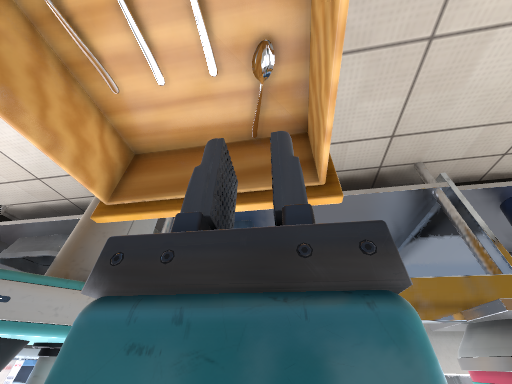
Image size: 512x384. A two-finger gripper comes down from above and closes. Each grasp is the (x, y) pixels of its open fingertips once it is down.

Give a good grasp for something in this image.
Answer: [[249, 96], [268, 97]]

